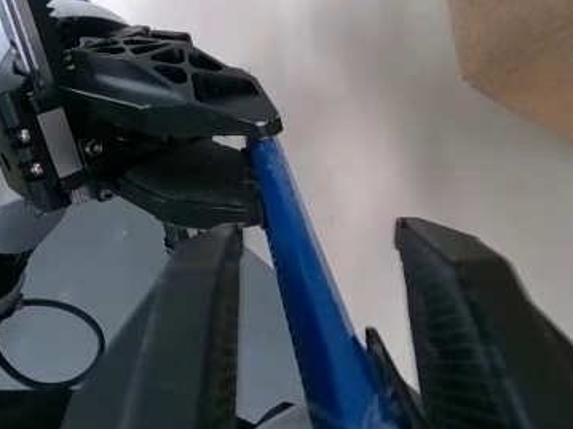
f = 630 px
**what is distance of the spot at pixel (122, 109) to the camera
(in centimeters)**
It's 15.1 cm away.

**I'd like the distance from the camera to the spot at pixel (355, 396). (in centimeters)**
The spot at pixel (355, 396) sits about 7.3 cm away.

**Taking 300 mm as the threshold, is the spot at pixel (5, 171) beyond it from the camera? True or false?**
false

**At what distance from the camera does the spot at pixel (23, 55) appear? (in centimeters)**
About 16.3 cm from the camera.

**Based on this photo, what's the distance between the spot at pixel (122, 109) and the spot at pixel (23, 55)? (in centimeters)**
Just about 3.6 cm.

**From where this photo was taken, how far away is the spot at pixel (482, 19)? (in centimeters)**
Roughly 11.6 cm.

